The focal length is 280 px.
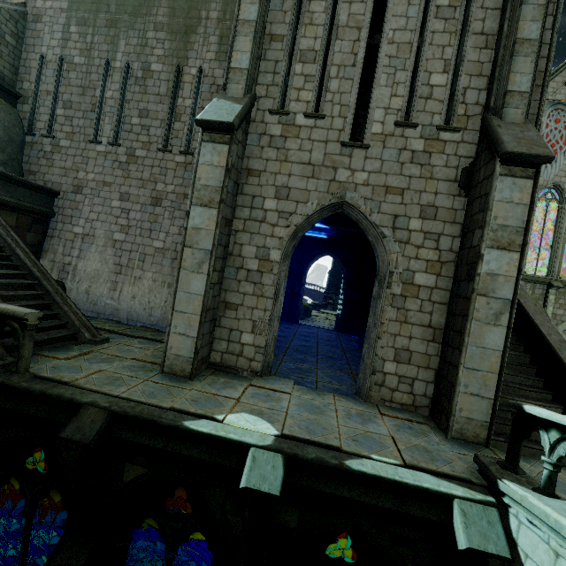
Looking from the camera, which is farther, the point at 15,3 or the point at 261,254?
the point at 15,3

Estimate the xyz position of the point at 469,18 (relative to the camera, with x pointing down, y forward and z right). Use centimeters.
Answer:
(-662, 708, 466)

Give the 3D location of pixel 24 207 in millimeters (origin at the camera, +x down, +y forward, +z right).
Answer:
(-2833, 10602, -9690)

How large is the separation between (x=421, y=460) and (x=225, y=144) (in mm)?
7652

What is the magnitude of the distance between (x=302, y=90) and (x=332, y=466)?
8.63 metres

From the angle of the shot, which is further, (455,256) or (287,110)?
(287,110)

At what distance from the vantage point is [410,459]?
494cm

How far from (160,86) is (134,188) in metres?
4.41

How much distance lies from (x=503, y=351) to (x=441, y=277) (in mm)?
2062

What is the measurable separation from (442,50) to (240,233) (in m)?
6.89

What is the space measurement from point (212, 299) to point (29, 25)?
16.1 meters

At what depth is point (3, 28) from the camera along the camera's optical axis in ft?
38.7

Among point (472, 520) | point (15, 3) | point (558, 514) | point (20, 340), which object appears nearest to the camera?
point (558, 514)

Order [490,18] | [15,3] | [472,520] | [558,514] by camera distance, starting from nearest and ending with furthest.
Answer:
[558,514], [472,520], [490,18], [15,3]

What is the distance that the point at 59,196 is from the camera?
1195 cm

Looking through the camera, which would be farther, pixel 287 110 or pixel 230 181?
pixel 287 110

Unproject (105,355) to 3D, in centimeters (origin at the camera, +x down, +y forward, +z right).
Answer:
(192, 746, -467)

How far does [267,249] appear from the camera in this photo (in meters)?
7.64

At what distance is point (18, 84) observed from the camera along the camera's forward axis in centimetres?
1259

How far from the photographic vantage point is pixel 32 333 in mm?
5516

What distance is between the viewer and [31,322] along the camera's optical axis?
545 cm

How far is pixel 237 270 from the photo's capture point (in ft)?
25.4

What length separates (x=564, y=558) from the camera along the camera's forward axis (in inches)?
131
